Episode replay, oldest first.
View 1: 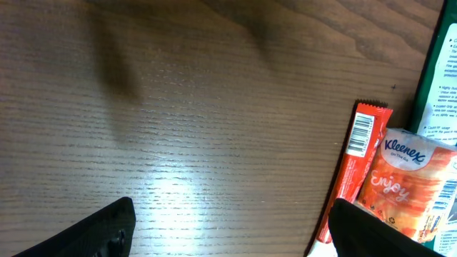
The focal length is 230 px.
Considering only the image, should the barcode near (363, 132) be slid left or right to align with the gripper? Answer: left
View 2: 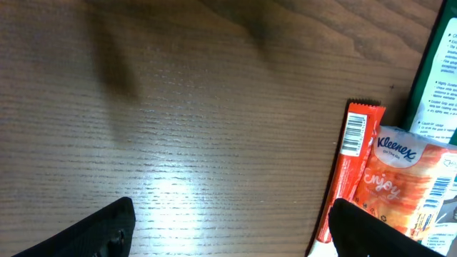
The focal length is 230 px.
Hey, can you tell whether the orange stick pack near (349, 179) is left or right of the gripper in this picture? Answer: right
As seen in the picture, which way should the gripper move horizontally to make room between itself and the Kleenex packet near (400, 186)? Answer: left
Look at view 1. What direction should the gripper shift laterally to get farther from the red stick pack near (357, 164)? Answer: left
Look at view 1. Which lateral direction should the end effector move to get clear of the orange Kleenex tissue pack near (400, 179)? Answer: left
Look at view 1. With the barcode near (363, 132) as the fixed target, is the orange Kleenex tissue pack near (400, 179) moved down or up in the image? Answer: up
